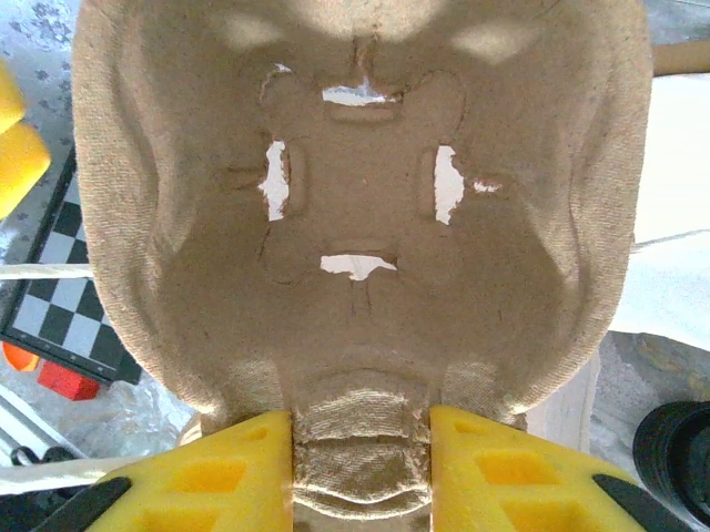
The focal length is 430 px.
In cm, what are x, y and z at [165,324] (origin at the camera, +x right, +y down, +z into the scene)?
(-3.8, 1.1, 8.6)

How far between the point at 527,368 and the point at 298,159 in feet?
0.223

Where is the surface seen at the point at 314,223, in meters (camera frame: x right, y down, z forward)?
(-0.010, -0.010, 0.105)

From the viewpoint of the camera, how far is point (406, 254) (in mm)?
106

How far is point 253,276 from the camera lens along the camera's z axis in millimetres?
103

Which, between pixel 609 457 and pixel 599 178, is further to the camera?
pixel 609 457

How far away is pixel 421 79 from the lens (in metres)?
0.095

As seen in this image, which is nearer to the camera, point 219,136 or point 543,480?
point 543,480

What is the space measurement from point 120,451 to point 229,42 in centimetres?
52.7

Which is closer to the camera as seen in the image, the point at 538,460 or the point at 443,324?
the point at 538,460

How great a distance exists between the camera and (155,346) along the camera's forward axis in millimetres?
83

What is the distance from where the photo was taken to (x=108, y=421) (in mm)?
493

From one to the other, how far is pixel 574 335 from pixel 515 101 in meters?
0.048

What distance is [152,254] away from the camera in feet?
0.271

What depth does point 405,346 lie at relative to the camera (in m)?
0.093

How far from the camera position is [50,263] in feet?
1.676

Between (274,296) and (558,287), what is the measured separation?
6.2cm

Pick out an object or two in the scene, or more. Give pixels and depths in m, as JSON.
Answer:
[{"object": "pulp carrier", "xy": [355, 222], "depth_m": 0.105}]
